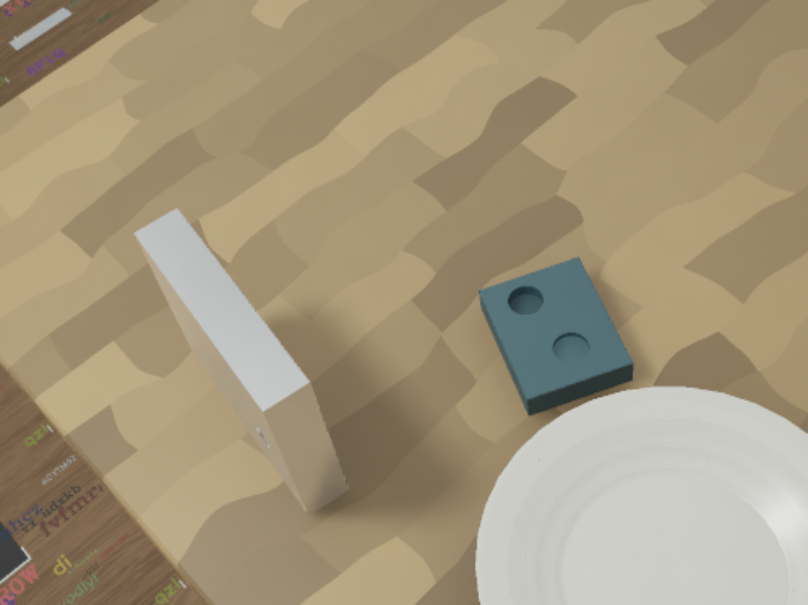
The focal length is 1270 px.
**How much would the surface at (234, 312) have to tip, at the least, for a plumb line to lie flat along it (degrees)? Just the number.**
90

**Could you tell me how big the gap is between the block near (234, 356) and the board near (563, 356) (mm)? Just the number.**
96

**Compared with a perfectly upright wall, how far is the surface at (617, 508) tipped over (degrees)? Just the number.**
90

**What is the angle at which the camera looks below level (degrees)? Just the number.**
55

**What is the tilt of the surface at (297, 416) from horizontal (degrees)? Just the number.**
90

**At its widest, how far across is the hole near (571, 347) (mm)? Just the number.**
18

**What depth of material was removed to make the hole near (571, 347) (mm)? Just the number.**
3

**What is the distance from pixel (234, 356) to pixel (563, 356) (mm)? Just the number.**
175

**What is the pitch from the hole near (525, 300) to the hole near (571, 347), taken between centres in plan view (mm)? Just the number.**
37

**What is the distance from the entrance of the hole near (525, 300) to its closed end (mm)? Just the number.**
8

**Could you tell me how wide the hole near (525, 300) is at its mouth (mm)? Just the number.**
18

